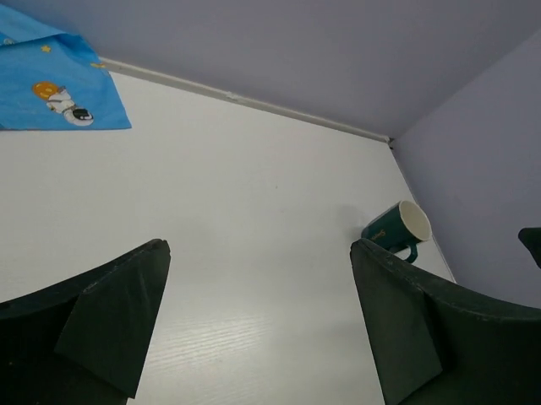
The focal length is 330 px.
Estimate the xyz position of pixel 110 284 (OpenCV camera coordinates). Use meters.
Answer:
(-0.048, 0.023, 0.096)

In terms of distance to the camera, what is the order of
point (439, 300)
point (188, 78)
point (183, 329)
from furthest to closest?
point (188, 78) → point (183, 329) → point (439, 300)

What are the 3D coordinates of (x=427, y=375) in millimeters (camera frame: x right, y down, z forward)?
(37, 41, 79)

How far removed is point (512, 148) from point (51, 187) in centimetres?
89.3

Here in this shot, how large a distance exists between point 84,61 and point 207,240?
33.7 cm

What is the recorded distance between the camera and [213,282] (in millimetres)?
444

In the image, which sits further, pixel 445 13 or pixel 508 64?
pixel 508 64

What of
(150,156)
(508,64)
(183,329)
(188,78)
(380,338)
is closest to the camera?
(380,338)

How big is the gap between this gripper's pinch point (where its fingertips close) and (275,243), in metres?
0.390

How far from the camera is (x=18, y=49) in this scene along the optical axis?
44.5 centimetres

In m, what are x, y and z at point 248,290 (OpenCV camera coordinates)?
(-0.034, 0.118, 0.467)

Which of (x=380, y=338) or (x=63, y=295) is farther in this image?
(x=380, y=338)

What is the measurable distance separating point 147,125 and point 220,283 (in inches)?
10.68

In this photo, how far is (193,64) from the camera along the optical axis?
0.601 metres

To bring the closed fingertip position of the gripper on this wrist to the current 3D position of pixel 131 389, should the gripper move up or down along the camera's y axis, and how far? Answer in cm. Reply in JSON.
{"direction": "down", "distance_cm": 4.5}

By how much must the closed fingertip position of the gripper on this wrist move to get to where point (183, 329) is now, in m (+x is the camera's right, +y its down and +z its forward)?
(-0.101, 0.130, 0.243)

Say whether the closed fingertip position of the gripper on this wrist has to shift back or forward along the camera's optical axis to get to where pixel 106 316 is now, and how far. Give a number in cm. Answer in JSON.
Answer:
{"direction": "back", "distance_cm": 5.5}

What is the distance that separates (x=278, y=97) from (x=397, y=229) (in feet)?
1.246

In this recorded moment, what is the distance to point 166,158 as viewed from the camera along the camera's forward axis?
503 millimetres

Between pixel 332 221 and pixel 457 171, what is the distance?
0.429 meters

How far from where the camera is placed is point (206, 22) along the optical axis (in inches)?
21.10

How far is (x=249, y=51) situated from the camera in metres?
0.607

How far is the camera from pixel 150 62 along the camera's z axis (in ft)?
1.889

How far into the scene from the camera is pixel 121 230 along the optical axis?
41.0 centimetres

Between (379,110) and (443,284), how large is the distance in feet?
2.771

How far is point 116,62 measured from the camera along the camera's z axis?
1.806ft

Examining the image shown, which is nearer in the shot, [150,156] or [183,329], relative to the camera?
[183,329]
